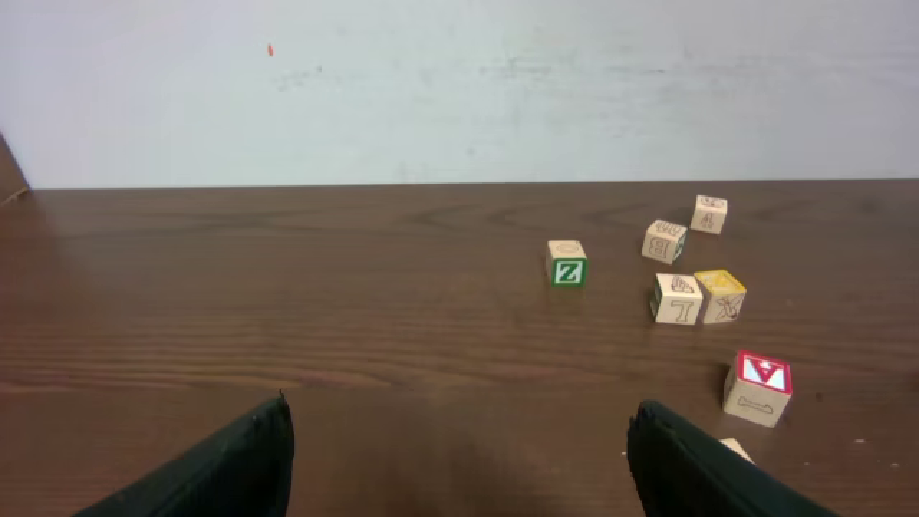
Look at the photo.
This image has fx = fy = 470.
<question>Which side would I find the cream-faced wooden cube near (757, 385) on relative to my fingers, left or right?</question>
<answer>Right</answer>
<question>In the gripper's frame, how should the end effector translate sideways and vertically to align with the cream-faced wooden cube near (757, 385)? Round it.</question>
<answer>7 in right and 5 in down</answer>
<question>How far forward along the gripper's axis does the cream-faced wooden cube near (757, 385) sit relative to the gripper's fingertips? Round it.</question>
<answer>6 in</answer>
